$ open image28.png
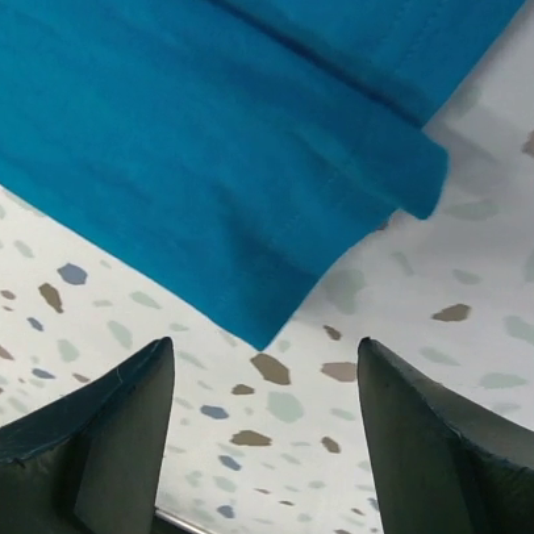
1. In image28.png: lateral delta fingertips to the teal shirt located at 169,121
left 29 mm
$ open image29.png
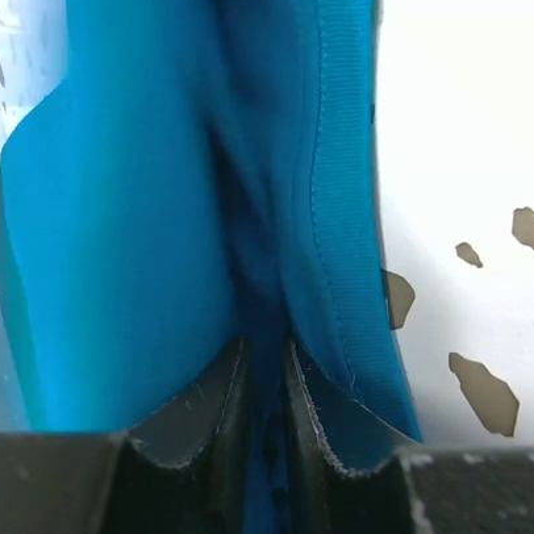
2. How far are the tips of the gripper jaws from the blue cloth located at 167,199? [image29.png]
roughly 50 mm
